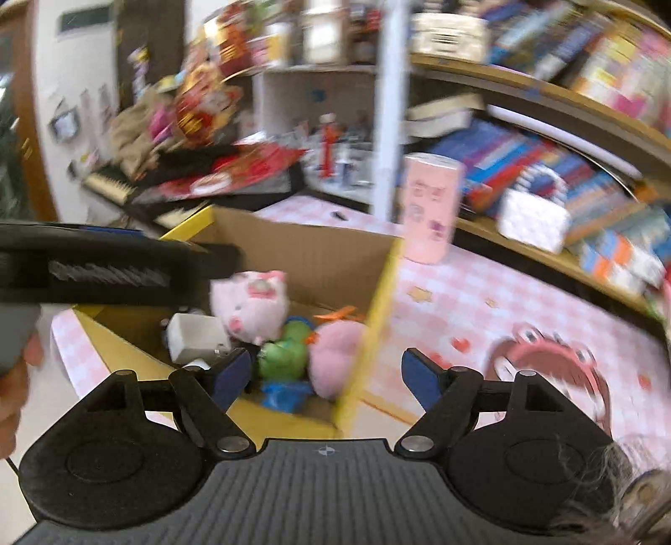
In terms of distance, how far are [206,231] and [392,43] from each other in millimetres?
438

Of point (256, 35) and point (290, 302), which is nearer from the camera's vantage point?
point (290, 302)

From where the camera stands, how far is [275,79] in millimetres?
726

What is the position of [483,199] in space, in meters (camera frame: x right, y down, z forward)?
(0.303, -0.151, 0.532)

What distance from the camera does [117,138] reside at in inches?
34.88

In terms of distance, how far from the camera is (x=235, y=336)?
11.28 inches

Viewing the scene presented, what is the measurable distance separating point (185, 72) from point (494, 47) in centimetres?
77.5

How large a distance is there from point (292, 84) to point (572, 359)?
921 millimetres

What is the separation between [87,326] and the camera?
0.669ft

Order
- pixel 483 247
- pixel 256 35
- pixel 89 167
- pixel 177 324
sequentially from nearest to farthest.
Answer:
pixel 177 324 → pixel 483 247 → pixel 256 35 → pixel 89 167

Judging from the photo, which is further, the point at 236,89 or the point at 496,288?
the point at 236,89

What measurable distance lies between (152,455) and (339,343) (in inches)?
9.25

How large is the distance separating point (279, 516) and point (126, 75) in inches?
100.19

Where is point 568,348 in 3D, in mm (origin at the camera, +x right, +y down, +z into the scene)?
(334, 96, 327)

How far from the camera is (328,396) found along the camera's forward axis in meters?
0.266

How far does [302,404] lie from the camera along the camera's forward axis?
271 mm

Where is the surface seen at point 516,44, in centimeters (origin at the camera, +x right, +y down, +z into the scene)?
(32.2, -39.4, 33.9)

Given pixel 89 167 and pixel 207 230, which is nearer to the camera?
pixel 207 230

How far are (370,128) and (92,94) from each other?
2.240 m

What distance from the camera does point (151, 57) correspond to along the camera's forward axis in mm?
1289

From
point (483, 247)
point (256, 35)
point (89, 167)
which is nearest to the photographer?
point (483, 247)

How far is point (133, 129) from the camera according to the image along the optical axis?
88.6 centimetres

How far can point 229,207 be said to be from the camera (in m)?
0.592
